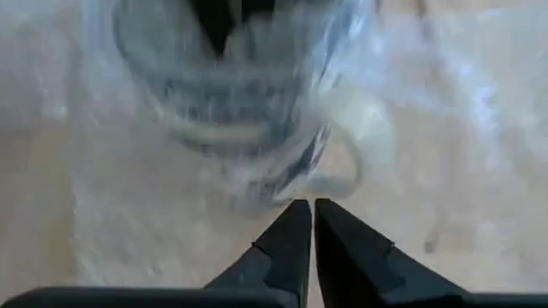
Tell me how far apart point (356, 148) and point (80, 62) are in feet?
0.719

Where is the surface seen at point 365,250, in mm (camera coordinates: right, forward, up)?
(17, 72, -18)

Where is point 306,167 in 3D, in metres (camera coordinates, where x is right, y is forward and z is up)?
(0.020, 0.231, -0.008)

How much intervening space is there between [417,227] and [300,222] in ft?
0.467

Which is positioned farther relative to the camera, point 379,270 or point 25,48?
point 25,48

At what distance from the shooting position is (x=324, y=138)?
241 millimetres

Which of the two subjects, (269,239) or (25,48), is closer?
(269,239)

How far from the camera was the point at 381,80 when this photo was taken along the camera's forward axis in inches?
10.28

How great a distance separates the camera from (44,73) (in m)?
0.292

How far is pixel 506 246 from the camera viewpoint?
0.646ft

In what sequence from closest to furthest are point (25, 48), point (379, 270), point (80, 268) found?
point (379, 270) < point (80, 268) < point (25, 48)

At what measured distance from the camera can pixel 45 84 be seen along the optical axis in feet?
0.938

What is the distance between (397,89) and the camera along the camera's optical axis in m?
0.256

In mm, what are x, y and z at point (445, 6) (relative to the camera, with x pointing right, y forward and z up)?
(134, 293, 115)

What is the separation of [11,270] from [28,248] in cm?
1.4

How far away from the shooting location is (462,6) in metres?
0.291

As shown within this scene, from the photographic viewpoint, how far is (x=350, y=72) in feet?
0.879

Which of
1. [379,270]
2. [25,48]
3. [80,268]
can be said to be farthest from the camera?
[25,48]

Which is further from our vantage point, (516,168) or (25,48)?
(25,48)

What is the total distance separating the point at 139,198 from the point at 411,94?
0.187 metres

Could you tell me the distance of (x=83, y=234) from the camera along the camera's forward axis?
0.225 meters

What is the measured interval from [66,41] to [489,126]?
1.050ft

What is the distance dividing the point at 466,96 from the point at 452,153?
4.6cm
